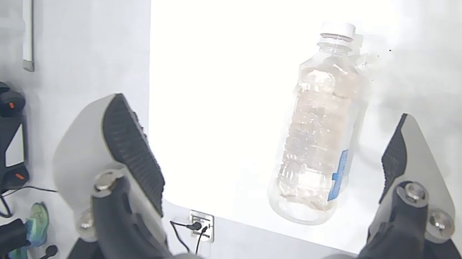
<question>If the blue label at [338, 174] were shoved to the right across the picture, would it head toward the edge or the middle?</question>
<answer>the edge</answer>
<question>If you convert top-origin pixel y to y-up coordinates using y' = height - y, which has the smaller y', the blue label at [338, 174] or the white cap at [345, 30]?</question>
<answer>the blue label</answer>
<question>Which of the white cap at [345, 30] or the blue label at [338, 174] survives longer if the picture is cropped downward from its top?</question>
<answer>the blue label</answer>
